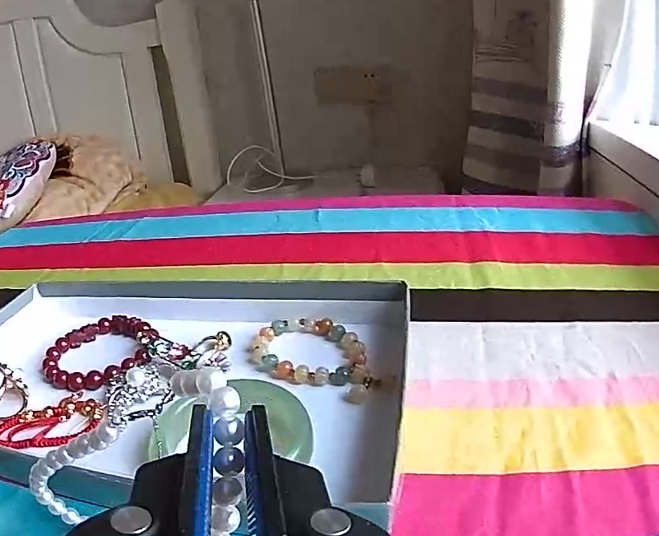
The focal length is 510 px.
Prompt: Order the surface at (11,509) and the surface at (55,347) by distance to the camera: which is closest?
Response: the surface at (11,509)

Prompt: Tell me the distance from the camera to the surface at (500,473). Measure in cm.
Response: 21.5 centimetres

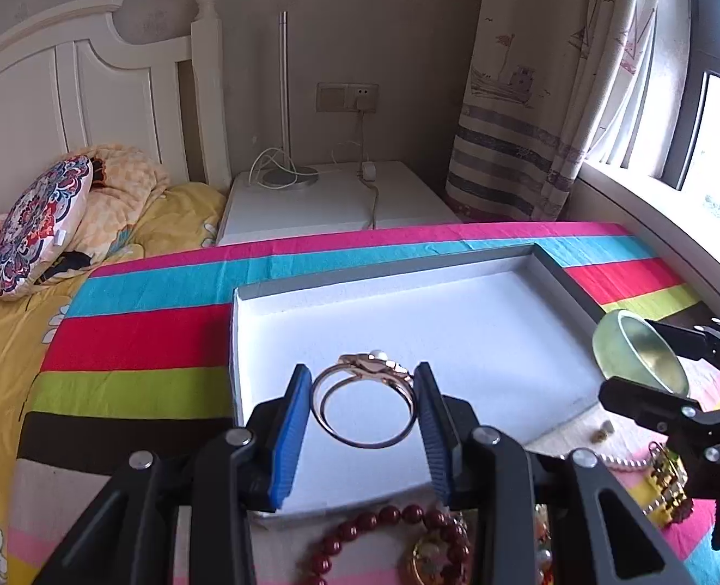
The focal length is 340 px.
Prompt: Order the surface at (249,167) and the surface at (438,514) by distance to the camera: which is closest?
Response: the surface at (438,514)

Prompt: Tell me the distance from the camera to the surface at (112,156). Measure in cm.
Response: 65.7 centimetres

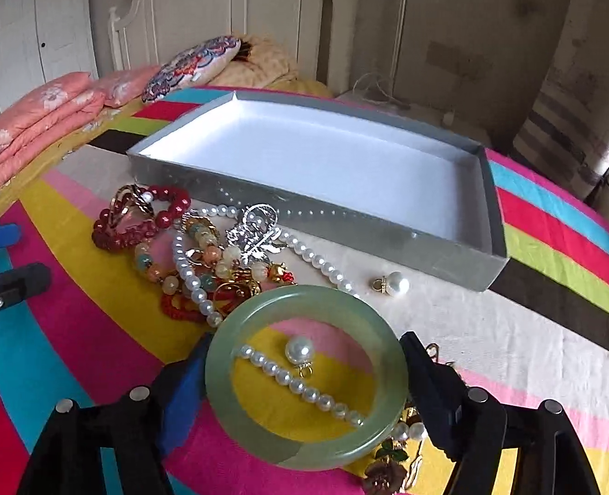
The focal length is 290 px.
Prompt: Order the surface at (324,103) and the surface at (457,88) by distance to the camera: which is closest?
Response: the surface at (324,103)

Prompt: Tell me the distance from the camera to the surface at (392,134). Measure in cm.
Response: 27.2 centimetres

